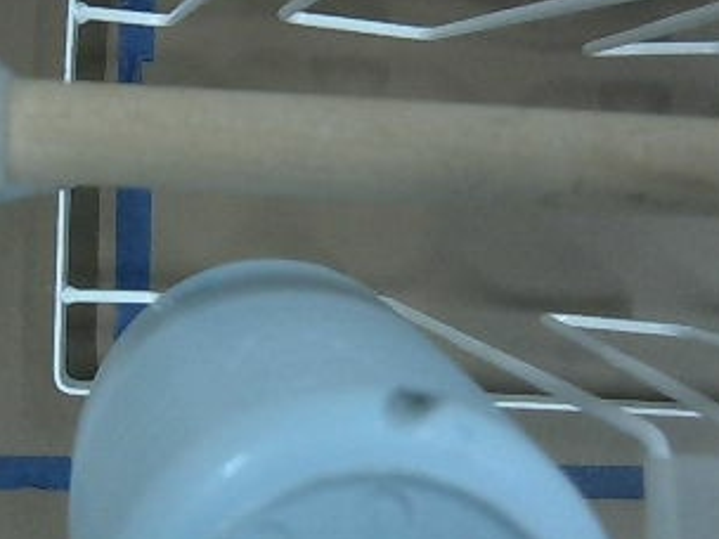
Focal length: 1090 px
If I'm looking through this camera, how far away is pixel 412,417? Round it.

12 centimetres

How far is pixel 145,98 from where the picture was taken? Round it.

14 centimetres

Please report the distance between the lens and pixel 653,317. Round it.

33 centimetres

